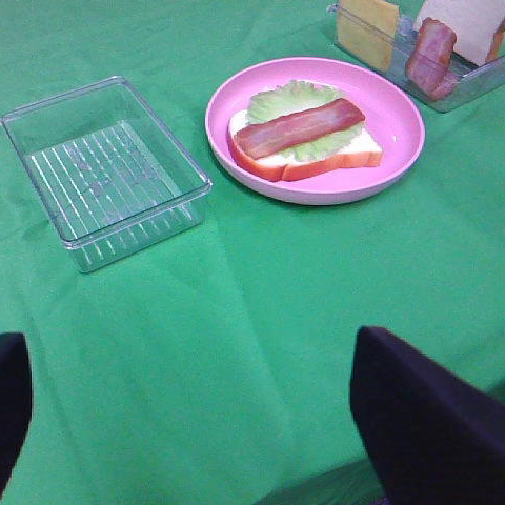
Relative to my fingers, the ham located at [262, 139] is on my right.
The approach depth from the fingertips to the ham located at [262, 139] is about 39.3 cm.
